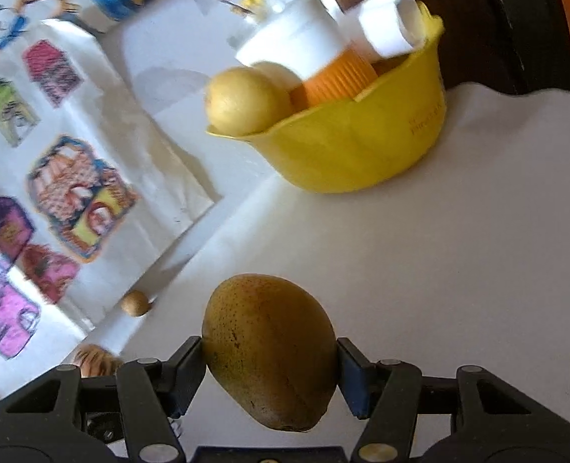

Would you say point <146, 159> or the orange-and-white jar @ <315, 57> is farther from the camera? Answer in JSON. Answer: {"answer": "point <146, 159>"}
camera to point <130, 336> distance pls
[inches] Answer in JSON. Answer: {"answer_in": 13.1}
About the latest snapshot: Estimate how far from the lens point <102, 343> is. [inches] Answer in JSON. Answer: {"answer_in": 12.9}
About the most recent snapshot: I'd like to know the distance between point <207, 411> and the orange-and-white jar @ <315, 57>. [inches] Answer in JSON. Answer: {"answer_in": 10.0}
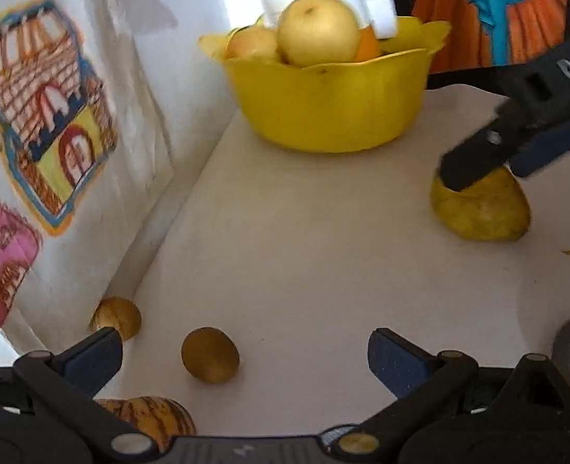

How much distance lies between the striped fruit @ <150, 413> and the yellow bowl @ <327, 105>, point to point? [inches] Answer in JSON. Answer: {"answer_in": 8.8}
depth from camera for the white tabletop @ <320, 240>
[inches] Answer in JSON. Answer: {"answer_in": 9.8}
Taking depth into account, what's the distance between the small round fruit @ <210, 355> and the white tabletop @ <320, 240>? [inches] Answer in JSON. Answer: {"answer_in": 4.3}
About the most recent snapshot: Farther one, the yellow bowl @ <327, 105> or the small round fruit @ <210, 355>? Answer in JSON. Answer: {"answer": "yellow bowl"}
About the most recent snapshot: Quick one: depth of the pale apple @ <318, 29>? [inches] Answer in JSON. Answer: {"answer_in": 8.3}
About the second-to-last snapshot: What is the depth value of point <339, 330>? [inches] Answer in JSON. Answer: {"answer_in": 8.6}
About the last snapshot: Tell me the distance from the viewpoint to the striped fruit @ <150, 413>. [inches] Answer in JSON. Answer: {"answer_in": 5.0}
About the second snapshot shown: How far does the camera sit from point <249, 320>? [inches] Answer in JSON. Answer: {"answer_in": 8.2}
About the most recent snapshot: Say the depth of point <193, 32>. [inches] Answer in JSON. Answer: {"answer_in": 11.7}
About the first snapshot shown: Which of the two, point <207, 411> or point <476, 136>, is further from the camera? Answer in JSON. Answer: {"answer": "point <476, 136>"}
